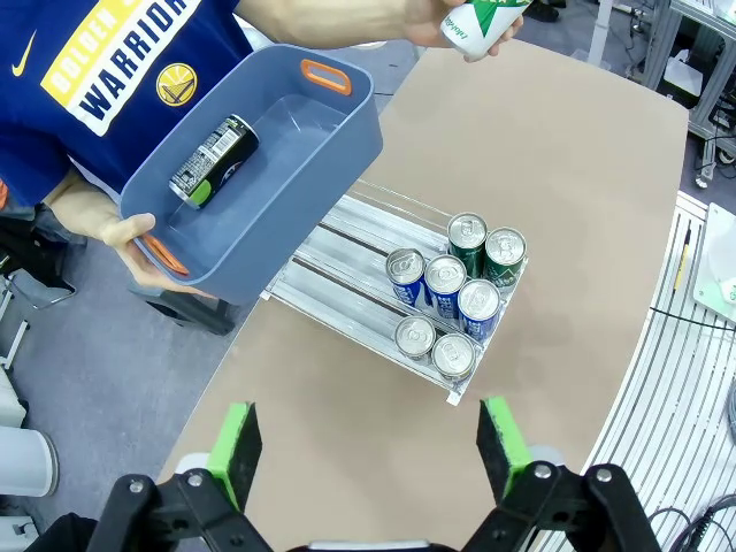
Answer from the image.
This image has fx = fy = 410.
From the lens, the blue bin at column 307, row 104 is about 19.8 in away.
